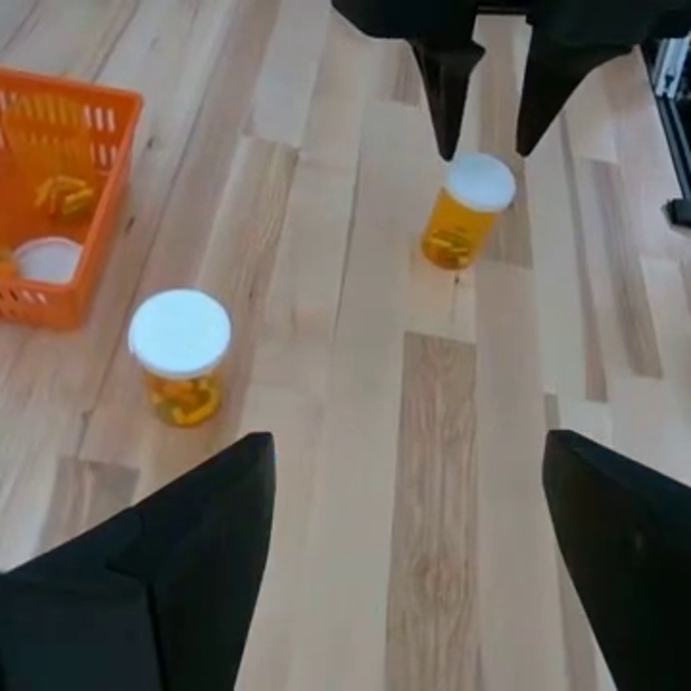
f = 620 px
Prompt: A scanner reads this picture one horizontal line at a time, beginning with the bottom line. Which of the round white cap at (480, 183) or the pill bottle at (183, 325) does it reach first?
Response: the pill bottle

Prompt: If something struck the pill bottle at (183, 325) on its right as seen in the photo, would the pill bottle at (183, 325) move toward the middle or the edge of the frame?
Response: the edge

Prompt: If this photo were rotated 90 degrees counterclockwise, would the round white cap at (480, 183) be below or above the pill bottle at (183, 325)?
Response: above

